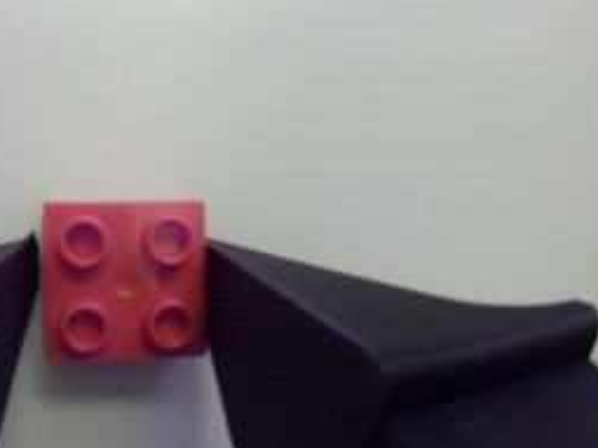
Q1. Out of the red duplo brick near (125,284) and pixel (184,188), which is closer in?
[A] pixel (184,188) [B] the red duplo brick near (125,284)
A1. [B] the red duplo brick near (125,284)

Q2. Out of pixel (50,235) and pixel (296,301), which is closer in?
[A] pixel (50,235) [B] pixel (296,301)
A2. [B] pixel (296,301)

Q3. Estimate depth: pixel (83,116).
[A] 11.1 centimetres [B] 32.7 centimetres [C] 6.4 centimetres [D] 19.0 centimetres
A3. [A] 11.1 centimetres

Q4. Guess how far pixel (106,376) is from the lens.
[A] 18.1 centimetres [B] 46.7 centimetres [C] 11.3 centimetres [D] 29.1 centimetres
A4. [C] 11.3 centimetres

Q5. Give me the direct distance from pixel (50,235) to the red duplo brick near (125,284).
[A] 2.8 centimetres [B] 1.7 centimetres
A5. [B] 1.7 centimetres

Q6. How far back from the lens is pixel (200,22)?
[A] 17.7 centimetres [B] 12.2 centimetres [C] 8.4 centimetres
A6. [B] 12.2 centimetres

